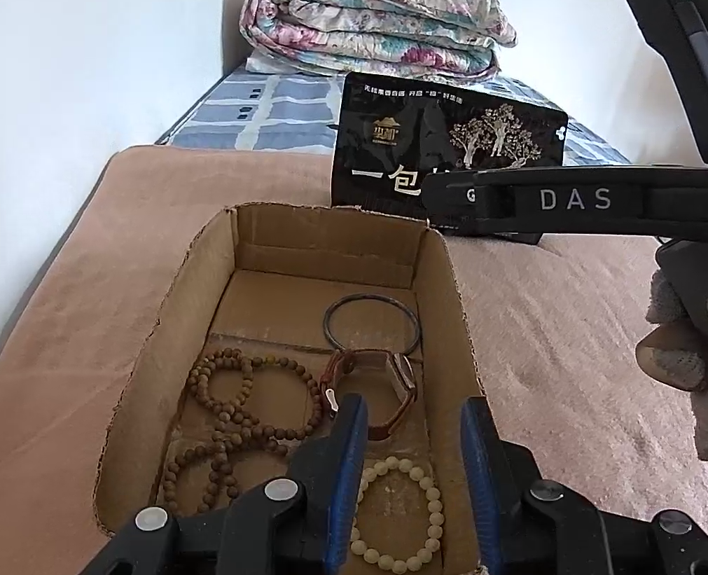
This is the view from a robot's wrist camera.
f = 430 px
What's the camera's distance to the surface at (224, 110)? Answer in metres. about 0.766 m
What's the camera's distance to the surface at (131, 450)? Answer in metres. about 0.177 m
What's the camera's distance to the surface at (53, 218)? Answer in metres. about 0.362 m
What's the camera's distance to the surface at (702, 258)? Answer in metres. about 0.106 m
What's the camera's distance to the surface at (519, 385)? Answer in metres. about 0.286 m
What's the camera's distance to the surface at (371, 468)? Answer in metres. about 0.220 m
